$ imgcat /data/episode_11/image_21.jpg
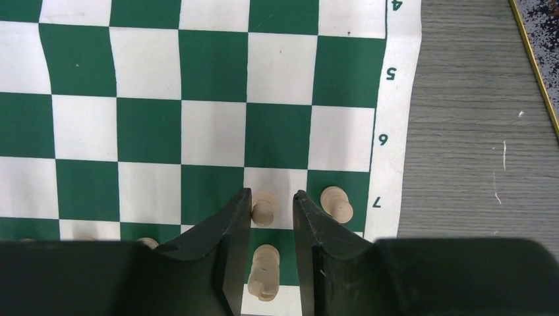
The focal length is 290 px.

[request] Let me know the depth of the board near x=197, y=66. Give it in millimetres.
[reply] 157 mm
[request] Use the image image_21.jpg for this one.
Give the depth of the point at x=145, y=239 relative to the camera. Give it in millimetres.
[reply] 171 mm
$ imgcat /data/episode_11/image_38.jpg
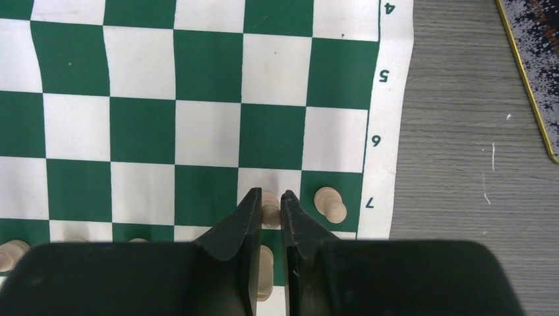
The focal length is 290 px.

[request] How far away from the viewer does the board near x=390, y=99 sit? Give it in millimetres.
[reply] 163 mm
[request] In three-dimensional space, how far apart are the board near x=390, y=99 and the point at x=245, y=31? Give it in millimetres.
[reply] 90 mm
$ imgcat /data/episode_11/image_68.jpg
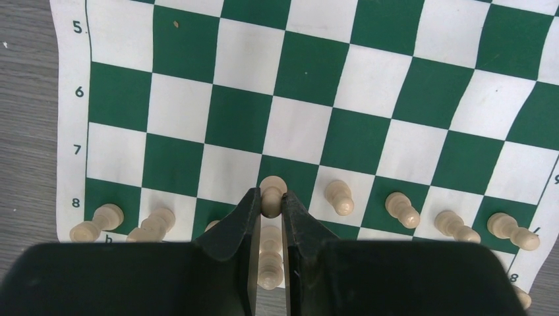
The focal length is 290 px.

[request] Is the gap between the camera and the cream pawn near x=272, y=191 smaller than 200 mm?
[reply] yes
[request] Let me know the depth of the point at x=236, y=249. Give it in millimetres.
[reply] 70 mm
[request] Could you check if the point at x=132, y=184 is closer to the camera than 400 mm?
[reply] yes
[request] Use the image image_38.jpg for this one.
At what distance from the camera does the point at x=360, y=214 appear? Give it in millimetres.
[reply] 173 mm
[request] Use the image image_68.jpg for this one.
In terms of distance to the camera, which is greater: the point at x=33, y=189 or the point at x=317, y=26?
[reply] the point at x=33, y=189
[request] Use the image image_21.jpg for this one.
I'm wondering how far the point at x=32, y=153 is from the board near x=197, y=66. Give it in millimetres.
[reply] 110 mm
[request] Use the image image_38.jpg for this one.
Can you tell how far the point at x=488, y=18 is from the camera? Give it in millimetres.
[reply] 160 mm
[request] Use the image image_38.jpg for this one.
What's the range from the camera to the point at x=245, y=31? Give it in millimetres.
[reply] 155 mm
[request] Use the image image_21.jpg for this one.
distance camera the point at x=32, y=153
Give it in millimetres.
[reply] 164 mm
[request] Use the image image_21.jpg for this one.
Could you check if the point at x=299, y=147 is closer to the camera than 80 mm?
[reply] no
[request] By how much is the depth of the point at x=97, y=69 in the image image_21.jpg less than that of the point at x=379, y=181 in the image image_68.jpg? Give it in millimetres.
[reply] 27 mm
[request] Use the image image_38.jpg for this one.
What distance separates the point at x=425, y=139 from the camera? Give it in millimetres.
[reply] 169 mm
